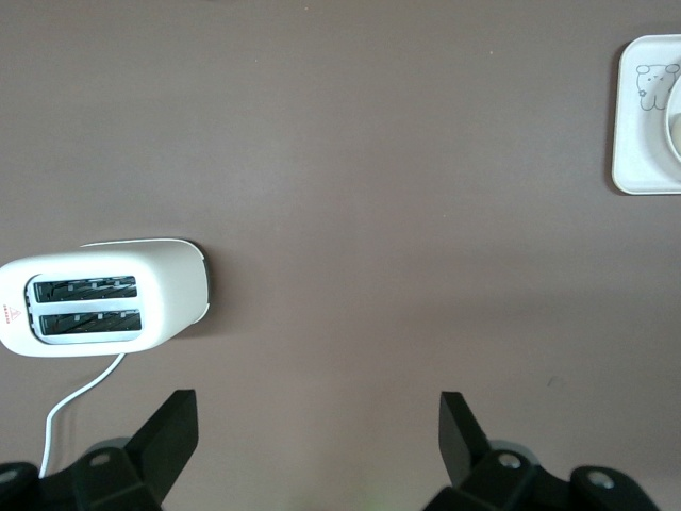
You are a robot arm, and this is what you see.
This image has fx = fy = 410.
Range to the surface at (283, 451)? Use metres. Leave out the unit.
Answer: 0.686
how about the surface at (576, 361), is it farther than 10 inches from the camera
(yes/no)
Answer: yes
